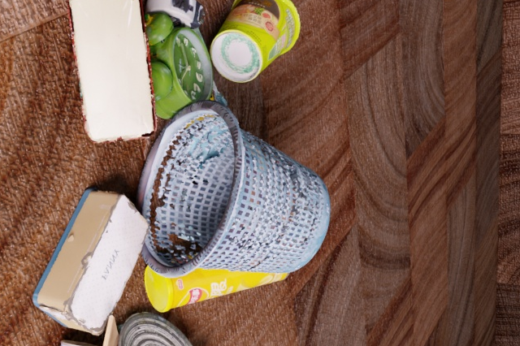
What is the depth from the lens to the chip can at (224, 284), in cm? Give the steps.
Opposite edges: (144, 271), (286, 278)
Physical size across the view ≈ 20.6 cm
Size in pixels = √((286 − 144)² + (278 − 271)²) = 142 px
Focal length ≈ 750 px
Distance = focal length × physical size / size in pixels = 750 × 20.6 / 142 = 108.8 cm
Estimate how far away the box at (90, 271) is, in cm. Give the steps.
Opposite edges: (125, 195), (61, 325)
Physical size across the view ≈ 17.8 cm
Size in pixels = √((125 − 61)² + (325 − 195)²) = 145 px
Distance = focal length × physical size / size in pixels = 750 × 17.8 / 145 = 92.1 cm
